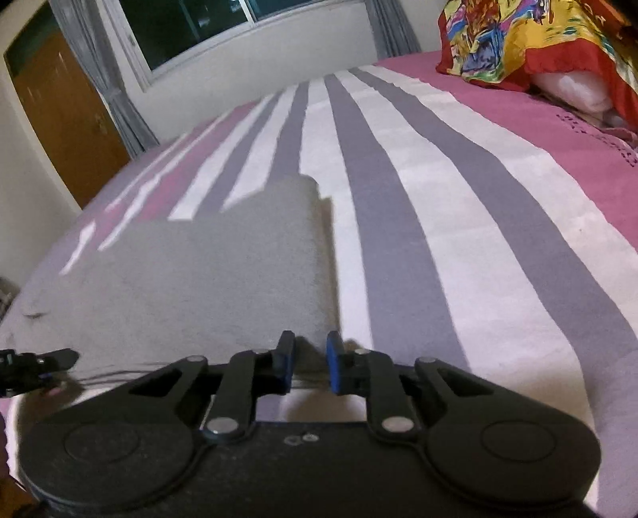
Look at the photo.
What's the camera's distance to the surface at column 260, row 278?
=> Depth: 7.8in.
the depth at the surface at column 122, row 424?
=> That's 1.9in.
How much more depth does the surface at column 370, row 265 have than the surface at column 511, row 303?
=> Approximately 2.4in.
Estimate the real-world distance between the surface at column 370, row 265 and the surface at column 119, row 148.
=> Best guess: 87.8in.
